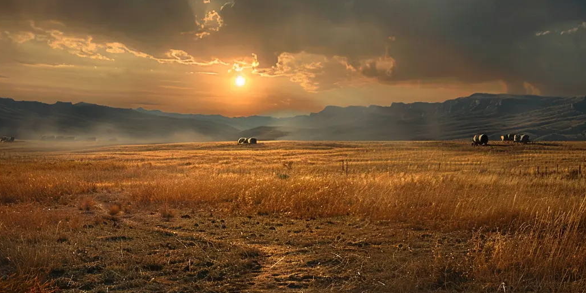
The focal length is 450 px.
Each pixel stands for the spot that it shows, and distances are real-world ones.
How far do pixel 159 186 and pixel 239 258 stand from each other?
12117 millimetres

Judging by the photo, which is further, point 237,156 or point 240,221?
point 237,156

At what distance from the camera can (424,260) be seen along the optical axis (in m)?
8.24

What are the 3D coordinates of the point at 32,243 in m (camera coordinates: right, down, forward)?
(-5.87, 2.21, 9.55)

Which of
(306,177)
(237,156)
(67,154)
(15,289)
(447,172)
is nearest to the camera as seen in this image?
(15,289)

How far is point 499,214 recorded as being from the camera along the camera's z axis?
12.2m

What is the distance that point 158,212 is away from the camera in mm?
15386

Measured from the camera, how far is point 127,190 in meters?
21.4

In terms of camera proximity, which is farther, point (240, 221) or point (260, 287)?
point (240, 221)

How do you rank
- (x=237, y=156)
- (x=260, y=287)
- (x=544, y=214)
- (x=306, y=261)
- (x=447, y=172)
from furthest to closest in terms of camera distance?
1. (x=237, y=156)
2. (x=447, y=172)
3. (x=544, y=214)
4. (x=306, y=261)
5. (x=260, y=287)

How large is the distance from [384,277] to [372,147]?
7307 cm

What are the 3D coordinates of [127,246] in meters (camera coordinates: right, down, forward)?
(-3.82, 2.31, 10.00)

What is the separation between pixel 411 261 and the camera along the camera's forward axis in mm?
8561

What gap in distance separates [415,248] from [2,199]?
1695 cm

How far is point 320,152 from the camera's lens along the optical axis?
217 ft

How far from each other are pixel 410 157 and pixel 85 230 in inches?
1594

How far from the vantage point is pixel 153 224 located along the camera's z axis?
13303 millimetres

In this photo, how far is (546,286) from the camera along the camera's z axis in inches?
267

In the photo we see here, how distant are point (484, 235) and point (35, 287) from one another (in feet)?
27.5

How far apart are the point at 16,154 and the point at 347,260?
70.1 m

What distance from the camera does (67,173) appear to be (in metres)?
29.2

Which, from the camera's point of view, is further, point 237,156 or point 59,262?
point 237,156

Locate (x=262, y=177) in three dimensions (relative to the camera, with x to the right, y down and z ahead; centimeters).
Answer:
(-165, 164, 2377)
